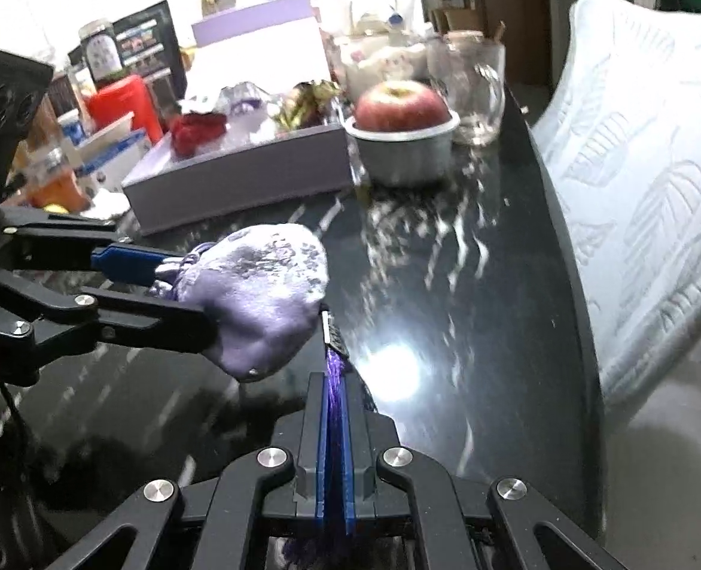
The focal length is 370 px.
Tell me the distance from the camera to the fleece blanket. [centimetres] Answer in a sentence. I don't see a fleece blanket.
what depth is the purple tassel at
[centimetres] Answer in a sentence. The purple tassel sits 12.4 centimetres from the camera.
